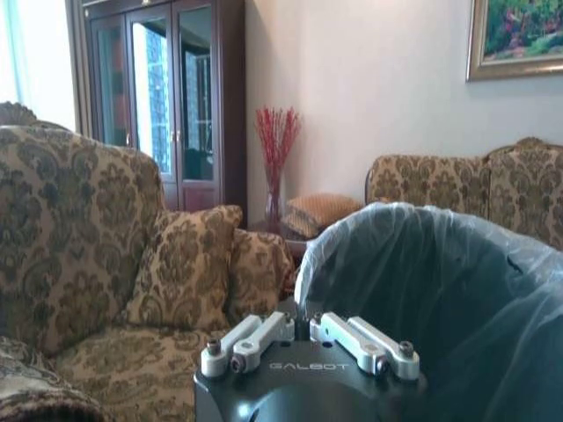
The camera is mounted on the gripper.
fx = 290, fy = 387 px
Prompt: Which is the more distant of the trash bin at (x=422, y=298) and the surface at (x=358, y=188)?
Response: I think the surface at (x=358, y=188).

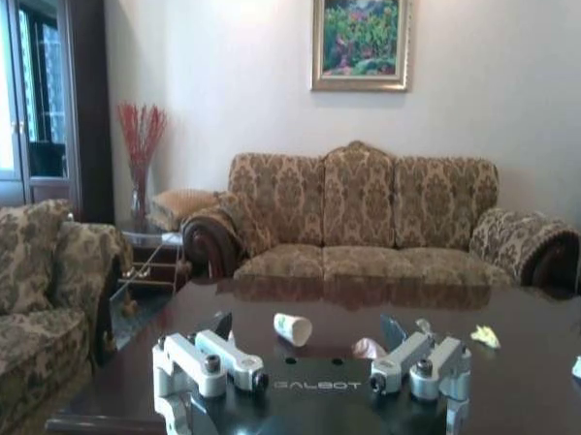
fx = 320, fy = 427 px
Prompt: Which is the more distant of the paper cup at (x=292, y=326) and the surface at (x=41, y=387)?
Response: I think the surface at (x=41, y=387).

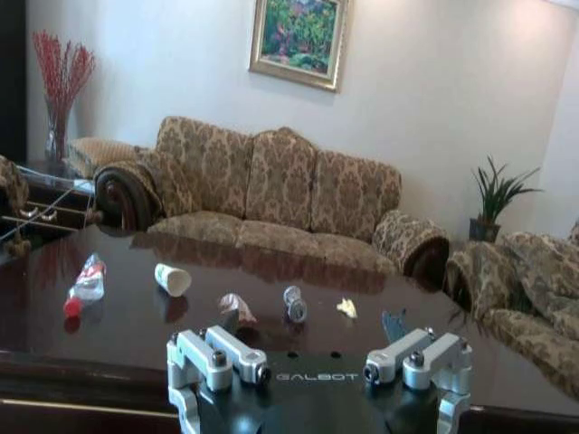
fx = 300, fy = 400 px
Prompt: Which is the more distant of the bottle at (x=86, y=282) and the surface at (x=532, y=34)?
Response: I think the surface at (x=532, y=34).

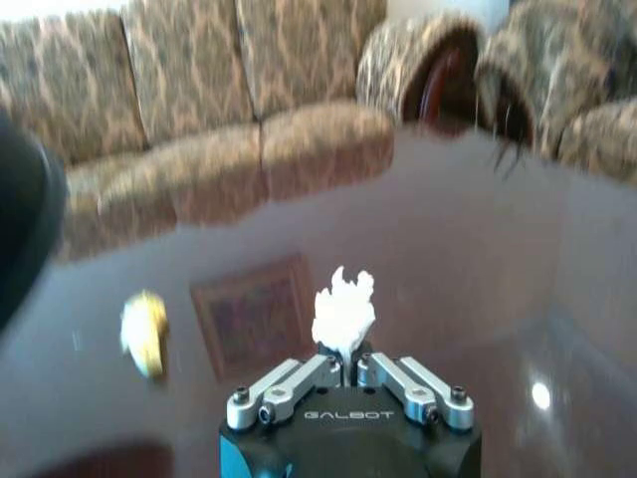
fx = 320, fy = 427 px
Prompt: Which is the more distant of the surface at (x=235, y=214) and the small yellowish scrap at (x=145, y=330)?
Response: I think the surface at (x=235, y=214).

